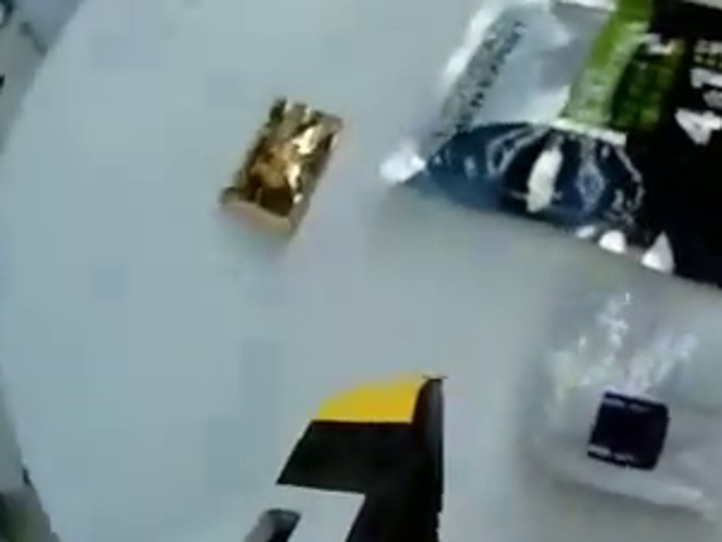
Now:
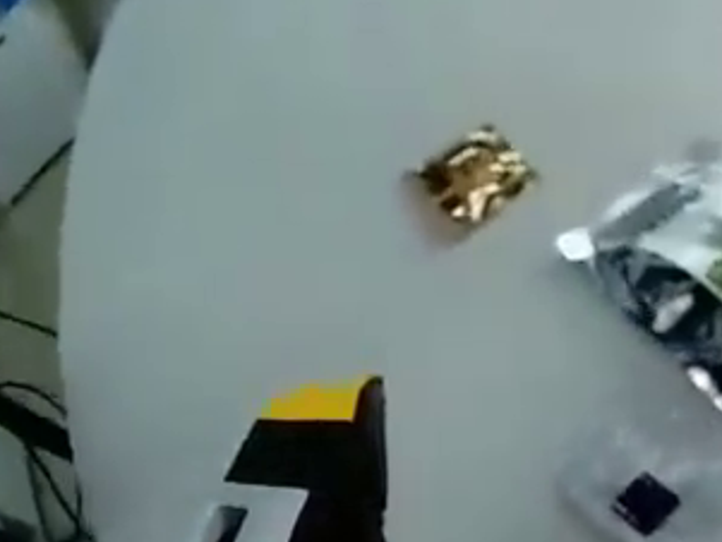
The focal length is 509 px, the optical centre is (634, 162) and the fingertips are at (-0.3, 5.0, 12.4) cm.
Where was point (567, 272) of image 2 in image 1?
[405, 197]
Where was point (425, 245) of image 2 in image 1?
[260, 253]
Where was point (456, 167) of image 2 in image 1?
[261, 161]
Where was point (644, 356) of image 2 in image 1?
[537, 247]
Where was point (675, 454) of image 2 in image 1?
[632, 351]
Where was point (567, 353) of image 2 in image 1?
[454, 288]
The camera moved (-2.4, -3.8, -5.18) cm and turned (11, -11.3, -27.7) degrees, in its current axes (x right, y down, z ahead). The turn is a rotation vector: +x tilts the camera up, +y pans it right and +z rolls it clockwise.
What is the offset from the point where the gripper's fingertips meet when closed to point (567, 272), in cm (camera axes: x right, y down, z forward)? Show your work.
In image 1: (405, 197)
Lens distortion: too large to triangulate
Depth ~ 24.8 cm
Right of the camera ~ -3.4 cm
Down from the camera ~ 5.5 cm
From the fingertips = (right, down, depth) - fingertips = (-3.4, 5.5, 24.8) - (-0.3, 5.0, 12.4) = (-3.1, 0.5, 12.4) cm
Would the fingertips close on that exact spot? no
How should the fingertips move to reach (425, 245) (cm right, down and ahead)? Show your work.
In image 1: (260, 253)
Lens distortion: too large to triangulate
Depth ~ 25.4 cm
Right of the camera ~ -11.2 cm
Down from the camera ~ 4.5 cm
From the fingertips = (right, down, depth) - fingertips = (-11.2, 4.5, 25.4) - (-0.3, 5.0, 12.4) = (-10.9, -0.5, 13.0) cm
Would the fingertips close on that exact spot? no
